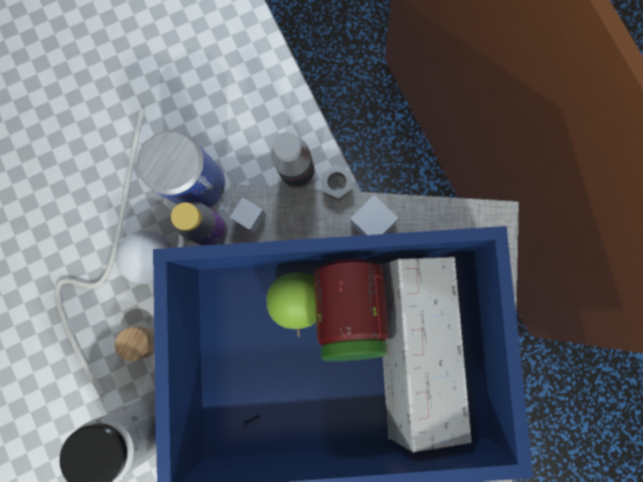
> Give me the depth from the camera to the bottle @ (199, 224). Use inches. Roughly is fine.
about 24 inches
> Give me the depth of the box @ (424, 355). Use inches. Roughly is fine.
about 23 inches
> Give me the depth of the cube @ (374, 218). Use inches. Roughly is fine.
about 26 inches
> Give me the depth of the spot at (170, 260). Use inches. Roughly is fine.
about 23 inches
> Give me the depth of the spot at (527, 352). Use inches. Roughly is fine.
about 55 inches
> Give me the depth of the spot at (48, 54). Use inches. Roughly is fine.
about 30 inches
